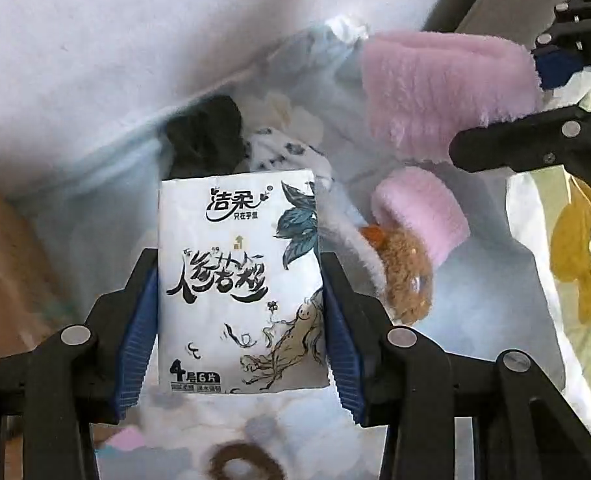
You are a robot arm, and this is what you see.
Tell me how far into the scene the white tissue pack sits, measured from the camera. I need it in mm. 110 mm
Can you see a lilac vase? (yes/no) no
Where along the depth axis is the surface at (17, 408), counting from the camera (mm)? 64 mm
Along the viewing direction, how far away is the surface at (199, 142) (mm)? 297 mm
